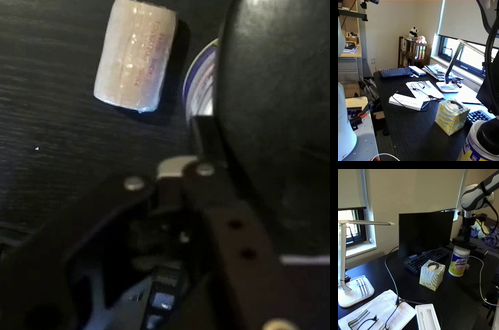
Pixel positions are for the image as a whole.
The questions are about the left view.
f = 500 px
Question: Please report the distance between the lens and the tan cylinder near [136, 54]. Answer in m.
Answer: Around 0.36 meters.

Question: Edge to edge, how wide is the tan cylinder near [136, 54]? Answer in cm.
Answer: Around 5 centimeters.

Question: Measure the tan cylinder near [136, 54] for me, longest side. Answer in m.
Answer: Around 0.08 meters.

